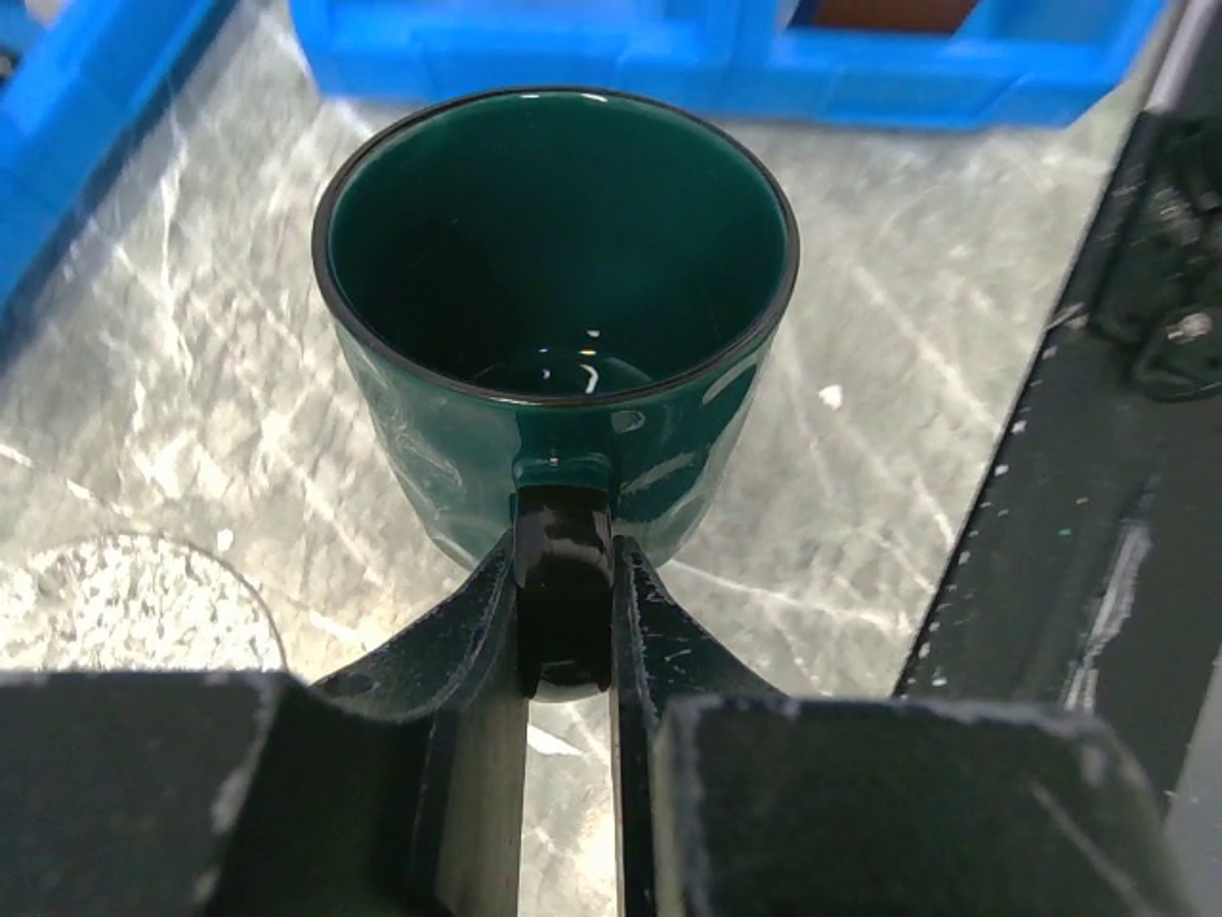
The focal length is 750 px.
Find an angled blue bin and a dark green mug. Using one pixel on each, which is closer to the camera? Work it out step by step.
Angled blue bin: at (1028, 62), depth ≈ 27.9 cm
Dark green mug: at (558, 268), depth ≈ 19.3 cm
Compare the depths: 19.3 < 27.9
Closer to the camera: dark green mug
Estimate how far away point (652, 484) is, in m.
0.145
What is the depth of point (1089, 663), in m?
0.300
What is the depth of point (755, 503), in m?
0.300
